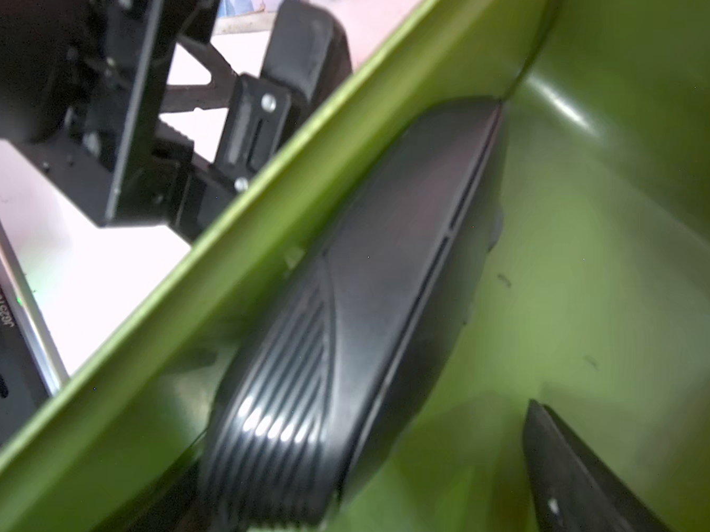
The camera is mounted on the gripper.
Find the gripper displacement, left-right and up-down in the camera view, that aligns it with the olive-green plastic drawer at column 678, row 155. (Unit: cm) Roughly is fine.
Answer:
Right: 9 cm, up: 5 cm
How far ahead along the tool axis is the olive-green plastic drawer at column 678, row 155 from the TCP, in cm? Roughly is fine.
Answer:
5 cm
